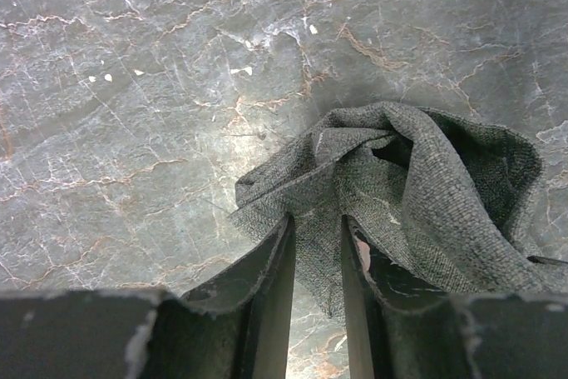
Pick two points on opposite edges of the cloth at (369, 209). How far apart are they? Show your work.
True size: about 12.1 cm
Edge pixels: (235, 225), (539, 189)
Size in pixels = sqrt((539 - 235)^2 + (225 - 189)^2) = 306 px
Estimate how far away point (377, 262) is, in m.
0.094
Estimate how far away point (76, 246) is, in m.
0.172
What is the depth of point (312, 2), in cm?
14.3
